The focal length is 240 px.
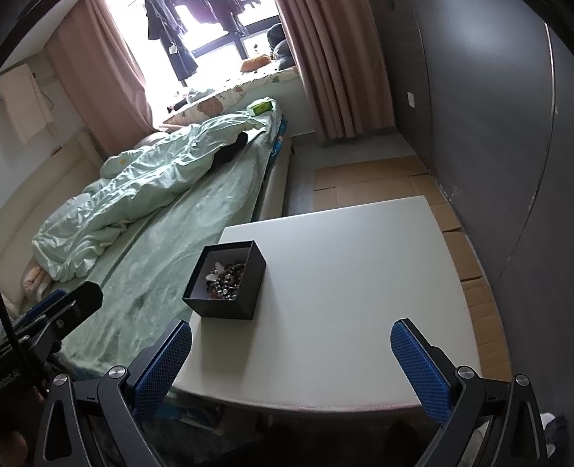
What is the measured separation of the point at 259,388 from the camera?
253 mm

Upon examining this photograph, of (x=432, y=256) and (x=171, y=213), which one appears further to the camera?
(x=171, y=213)

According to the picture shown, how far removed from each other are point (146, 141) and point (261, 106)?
0.937 metres

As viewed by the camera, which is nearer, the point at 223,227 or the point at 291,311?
the point at 291,311

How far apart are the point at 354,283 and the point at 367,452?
528mm

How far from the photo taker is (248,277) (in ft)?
1.121

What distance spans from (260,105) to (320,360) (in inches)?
52.04

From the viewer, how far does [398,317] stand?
0.875 feet

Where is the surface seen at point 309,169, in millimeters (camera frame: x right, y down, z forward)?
(143, -408, 1486)

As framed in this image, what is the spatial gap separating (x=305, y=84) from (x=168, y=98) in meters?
1.652

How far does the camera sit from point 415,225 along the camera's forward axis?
35.9cm

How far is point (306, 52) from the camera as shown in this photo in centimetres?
117.2

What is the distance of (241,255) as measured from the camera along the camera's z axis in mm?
404

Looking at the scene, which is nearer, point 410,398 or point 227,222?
point 410,398

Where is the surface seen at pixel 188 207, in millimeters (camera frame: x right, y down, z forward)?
(-297, -83, 680)

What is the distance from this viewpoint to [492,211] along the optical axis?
54.9 cm

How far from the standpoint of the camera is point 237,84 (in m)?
1.537

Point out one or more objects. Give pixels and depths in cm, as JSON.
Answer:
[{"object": "jewelry", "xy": [226, 280], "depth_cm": 35.9}]
